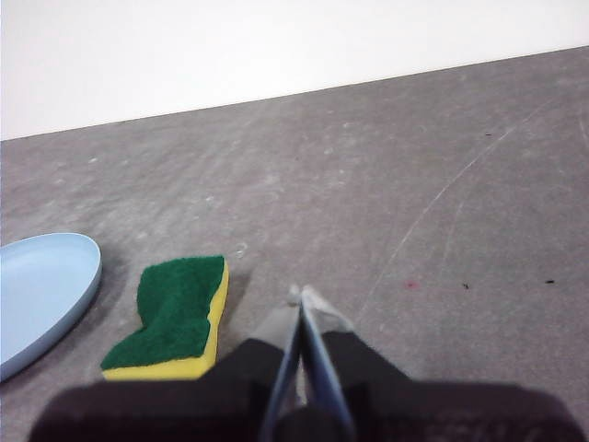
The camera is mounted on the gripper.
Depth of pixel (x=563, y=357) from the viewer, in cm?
about 23.4 centimeters
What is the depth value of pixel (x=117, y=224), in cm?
about 48.3 centimeters
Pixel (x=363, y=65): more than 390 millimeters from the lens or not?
yes
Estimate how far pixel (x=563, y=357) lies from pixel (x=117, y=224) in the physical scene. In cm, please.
about 44.5 centimeters
